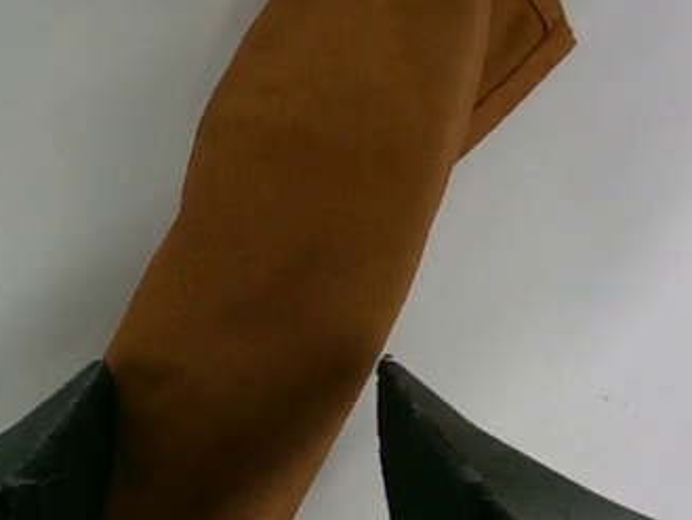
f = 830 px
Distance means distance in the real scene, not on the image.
Operator: How far apart, point to point, are the point at (678, 329) and the point at (154, 516)? Tell me briefly.
Robot: It's about 18.1 cm.
Operator: How far apart, point to point, are the point at (22, 68) and the point at (1, 81)? Tell me briefly.
Robot: It's about 0.5 cm.
Operator: How far apart, point to point, are the point at (97, 293) and the point at (333, 462)? Tell me briefly.
Robot: It's about 7.0 cm.
